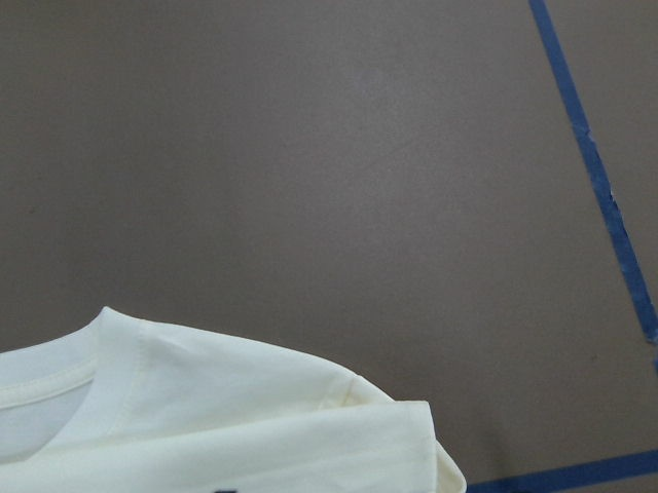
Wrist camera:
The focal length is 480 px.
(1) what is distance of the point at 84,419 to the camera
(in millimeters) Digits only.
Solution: 244
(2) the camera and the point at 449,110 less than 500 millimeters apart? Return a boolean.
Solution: true
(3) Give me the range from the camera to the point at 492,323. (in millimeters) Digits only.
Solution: 251
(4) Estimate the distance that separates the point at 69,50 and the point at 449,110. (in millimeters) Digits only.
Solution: 247
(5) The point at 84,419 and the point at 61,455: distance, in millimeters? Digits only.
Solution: 20
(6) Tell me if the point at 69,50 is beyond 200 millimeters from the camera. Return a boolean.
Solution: true
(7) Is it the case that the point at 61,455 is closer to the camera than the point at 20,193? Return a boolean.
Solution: true
